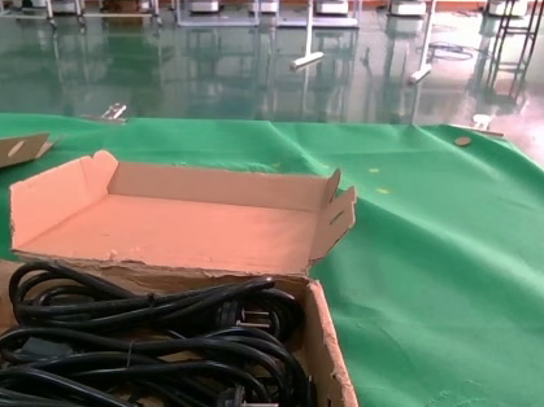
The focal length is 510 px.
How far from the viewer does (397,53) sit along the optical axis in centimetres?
407.8

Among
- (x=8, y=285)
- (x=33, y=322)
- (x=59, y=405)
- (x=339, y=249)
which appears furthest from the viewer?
(x=339, y=249)

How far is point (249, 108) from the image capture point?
3024 millimetres

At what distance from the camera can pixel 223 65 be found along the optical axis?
3.768 meters

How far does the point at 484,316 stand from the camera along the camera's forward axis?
14.99 inches

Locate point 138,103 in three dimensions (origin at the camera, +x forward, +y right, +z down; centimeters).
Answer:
(308.6, -81.4, -60.8)

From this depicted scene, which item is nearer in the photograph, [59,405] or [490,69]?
[59,405]

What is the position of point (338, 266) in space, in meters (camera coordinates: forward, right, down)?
(0.431, 0.055, 0.053)

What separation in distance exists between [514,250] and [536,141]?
250.6cm

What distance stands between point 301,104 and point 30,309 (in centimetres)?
288.0

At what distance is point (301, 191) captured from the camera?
51.2cm

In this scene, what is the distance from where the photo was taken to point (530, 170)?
604 mm

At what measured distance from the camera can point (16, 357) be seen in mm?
294

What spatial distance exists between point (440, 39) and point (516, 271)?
4346 mm

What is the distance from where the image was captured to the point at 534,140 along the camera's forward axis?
270.1 centimetres

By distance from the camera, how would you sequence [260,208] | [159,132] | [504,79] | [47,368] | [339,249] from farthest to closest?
[504,79], [159,132], [260,208], [339,249], [47,368]

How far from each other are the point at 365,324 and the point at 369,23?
492.6 cm

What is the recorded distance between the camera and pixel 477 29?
4704mm

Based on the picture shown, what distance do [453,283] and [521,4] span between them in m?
5.005

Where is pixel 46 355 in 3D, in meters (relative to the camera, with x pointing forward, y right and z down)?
(0.295, -0.139, 0.094)

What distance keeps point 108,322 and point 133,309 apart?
18mm

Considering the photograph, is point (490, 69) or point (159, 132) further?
point (490, 69)

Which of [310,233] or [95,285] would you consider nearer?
[95,285]
